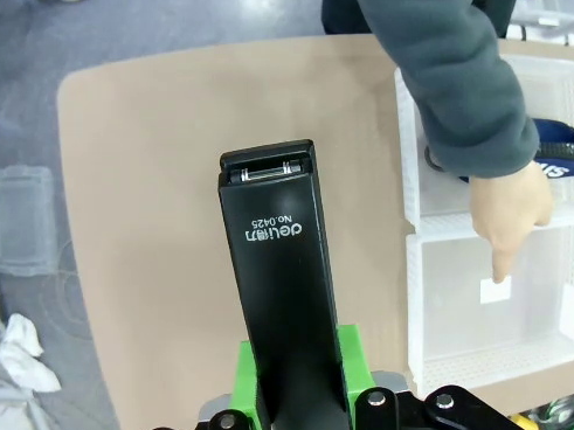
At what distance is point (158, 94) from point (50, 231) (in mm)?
1109

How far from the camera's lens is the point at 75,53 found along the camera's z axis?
4.213 ft

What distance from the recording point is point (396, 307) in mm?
550

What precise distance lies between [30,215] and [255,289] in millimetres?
1520

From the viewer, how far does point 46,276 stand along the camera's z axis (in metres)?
1.38

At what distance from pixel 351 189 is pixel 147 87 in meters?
0.29

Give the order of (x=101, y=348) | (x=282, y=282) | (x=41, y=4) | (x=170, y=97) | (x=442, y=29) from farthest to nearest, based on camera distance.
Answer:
1. (x=41, y=4)
2. (x=101, y=348)
3. (x=170, y=97)
4. (x=442, y=29)
5. (x=282, y=282)

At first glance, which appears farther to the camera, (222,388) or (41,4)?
(41,4)

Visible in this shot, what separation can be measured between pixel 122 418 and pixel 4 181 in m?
1.18

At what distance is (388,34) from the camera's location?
28.2 cm

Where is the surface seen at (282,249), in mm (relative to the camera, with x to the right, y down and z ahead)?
(-1, 10, 118)

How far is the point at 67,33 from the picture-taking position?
4.172 feet

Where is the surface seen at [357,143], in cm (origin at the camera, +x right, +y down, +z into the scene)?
(8.7, -9.0, 52.0)

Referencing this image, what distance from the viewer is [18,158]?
1.32 metres

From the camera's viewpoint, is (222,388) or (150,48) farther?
(150,48)

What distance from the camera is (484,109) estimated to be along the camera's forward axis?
28.0 cm

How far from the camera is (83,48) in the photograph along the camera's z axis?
1.28 m

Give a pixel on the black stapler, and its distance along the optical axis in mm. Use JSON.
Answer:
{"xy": [281, 266], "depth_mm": 119}
